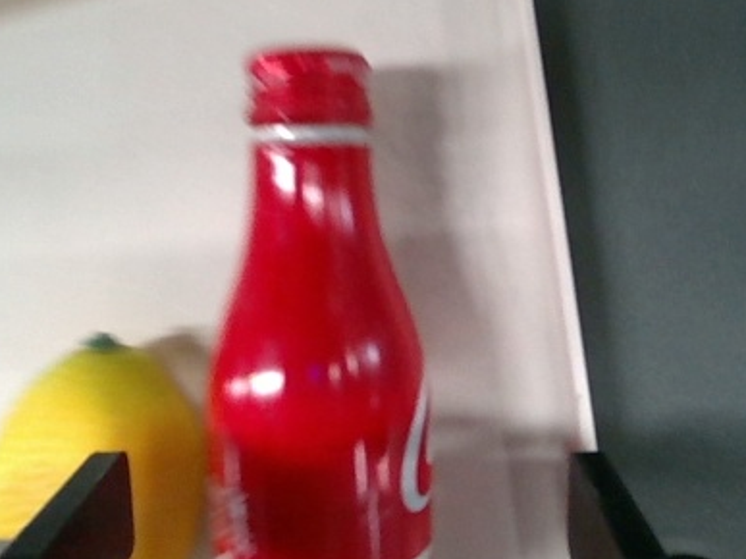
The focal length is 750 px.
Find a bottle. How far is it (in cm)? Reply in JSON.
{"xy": [317, 388], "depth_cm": 15.6}
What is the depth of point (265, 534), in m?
0.160
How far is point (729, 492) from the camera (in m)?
0.187
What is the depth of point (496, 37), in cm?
19.7
